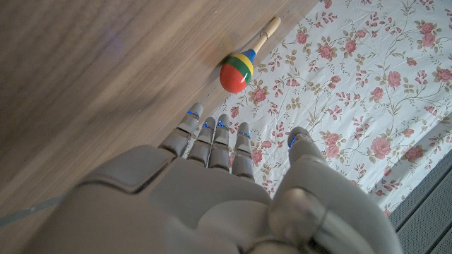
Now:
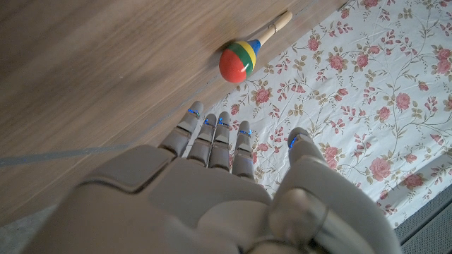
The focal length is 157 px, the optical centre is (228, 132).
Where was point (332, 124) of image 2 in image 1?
[329, 112]
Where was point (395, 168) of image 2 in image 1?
[395, 145]
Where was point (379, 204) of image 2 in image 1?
[384, 181]
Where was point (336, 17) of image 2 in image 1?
[320, 8]
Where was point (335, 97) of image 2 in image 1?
[329, 85]
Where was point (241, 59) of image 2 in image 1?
[240, 71]
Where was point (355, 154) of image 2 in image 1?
[355, 137]
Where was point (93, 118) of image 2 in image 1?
[115, 150]
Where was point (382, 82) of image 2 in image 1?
[372, 64]
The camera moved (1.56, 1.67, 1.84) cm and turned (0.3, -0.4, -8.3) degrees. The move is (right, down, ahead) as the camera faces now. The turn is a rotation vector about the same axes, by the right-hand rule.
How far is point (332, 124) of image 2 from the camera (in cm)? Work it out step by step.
Same point in image 1: (329, 112)
Lens distortion: small
Corrected for the turn = (329, 112) rotated by (-0.3, 0.4, 8.3) degrees = (332, 128)
Shift in y = 128 − 124 = 4 px, too small to triangulate
Estimated depth ≈ 65.1 cm
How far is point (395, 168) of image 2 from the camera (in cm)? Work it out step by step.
Same point in image 1: (395, 145)
Lens distortion: small
Corrected for the turn = (395, 145) rotated by (-0.3, 0.4, 8.3) degrees = (394, 170)
Shift in y = 170 − 168 = 2 px, too small to triangulate
Estimated depth ≈ 64.2 cm
